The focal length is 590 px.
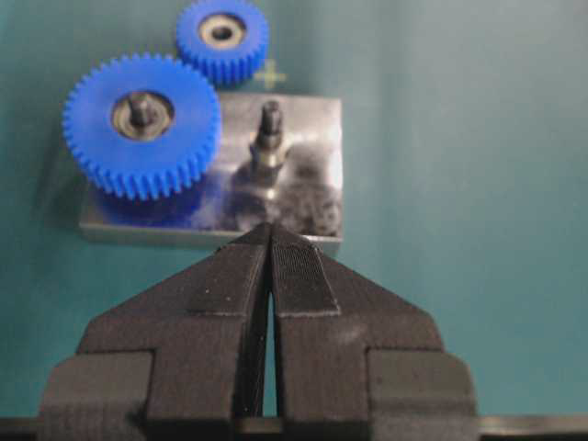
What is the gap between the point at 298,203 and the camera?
0.345m

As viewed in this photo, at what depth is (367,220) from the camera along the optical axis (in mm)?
366

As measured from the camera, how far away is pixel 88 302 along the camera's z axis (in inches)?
13.13

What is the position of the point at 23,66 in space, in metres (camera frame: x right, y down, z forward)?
(-0.180, -0.104, 0.404)

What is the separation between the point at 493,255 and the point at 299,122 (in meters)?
0.146

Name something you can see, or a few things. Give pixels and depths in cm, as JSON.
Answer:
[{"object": "larger blue gear", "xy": [142, 124], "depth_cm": 31.4}, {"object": "bare shaft", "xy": [271, 124], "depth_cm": 30.6}]

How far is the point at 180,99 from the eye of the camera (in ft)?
1.056

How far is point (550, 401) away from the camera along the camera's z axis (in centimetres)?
32.3

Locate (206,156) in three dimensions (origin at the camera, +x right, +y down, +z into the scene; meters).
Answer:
(-0.041, -0.032, 0.312)

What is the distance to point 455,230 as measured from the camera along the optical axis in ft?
1.201

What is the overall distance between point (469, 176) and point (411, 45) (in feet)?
0.375

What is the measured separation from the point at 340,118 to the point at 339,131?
1.1 centimetres

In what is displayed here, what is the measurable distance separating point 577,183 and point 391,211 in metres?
0.129

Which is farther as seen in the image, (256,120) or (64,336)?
(256,120)

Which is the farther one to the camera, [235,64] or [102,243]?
[235,64]

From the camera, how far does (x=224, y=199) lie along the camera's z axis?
343mm

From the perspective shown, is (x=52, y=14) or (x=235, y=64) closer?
(x=235, y=64)

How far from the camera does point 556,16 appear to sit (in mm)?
453
